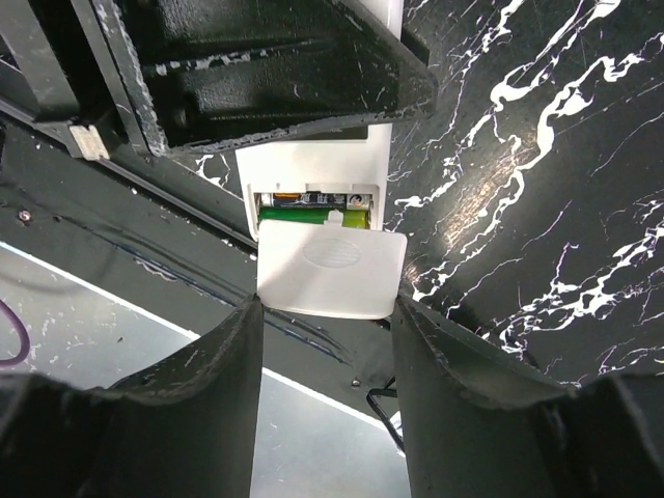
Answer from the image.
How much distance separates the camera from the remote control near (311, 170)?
5.6 in
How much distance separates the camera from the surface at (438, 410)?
3.2 in
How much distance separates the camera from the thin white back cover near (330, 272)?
5.4 in
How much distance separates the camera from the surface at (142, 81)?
3.8 in
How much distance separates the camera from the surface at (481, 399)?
2.3 in
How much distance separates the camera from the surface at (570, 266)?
13.8 in
